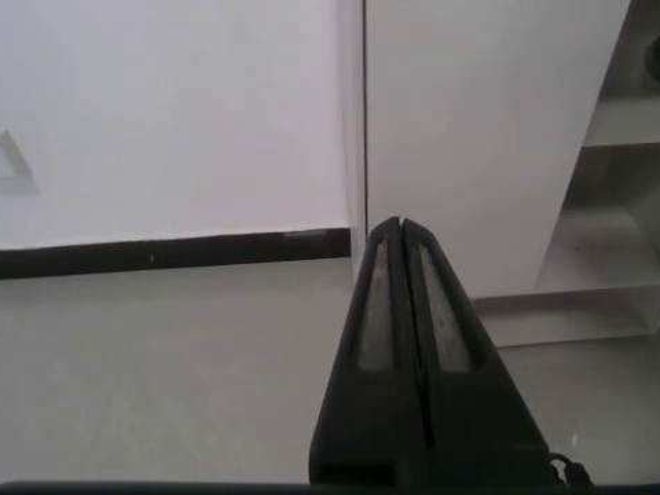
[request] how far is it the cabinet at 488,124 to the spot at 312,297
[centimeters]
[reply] about 50.1 cm
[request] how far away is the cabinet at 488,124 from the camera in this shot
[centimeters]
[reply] about 50.6 cm
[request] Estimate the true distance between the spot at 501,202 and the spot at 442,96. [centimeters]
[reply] about 17.2 cm
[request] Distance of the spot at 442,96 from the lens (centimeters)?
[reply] about 48.5 cm
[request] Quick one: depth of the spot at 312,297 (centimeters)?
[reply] about 88.8 cm
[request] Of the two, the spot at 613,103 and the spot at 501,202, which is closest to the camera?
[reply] the spot at 501,202
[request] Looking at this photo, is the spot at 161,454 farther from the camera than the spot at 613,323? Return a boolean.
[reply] false
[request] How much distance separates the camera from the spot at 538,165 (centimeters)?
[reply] about 54.1 cm
